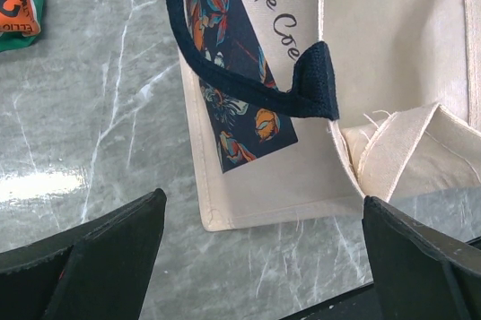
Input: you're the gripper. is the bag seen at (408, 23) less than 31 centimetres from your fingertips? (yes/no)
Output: yes
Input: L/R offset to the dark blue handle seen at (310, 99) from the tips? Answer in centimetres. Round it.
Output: 2 centimetres right
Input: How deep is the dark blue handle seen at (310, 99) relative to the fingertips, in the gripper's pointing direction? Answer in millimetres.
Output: about 45 millimetres
